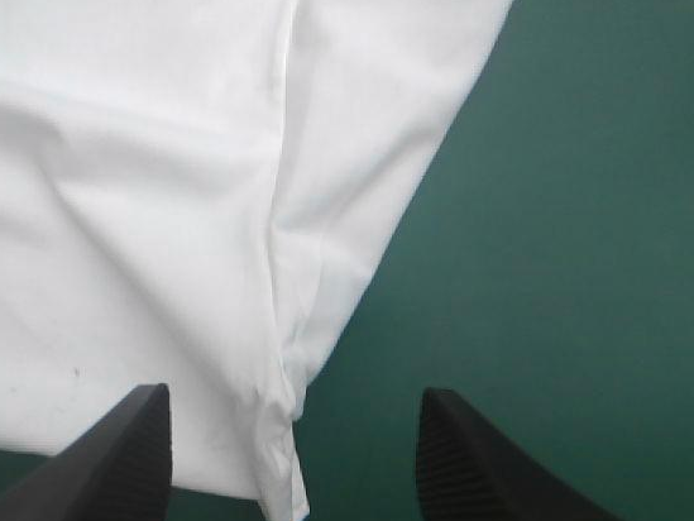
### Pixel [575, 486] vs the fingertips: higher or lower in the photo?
In the photo, pixel [575, 486] appears lower than the fingertips.

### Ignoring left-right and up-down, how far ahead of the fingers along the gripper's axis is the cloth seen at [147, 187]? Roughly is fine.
15 centimetres ahead.

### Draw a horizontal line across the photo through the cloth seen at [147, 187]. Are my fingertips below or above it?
In the photo, the fingertips are below the cloth seen at [147, 187].

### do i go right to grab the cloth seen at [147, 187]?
no

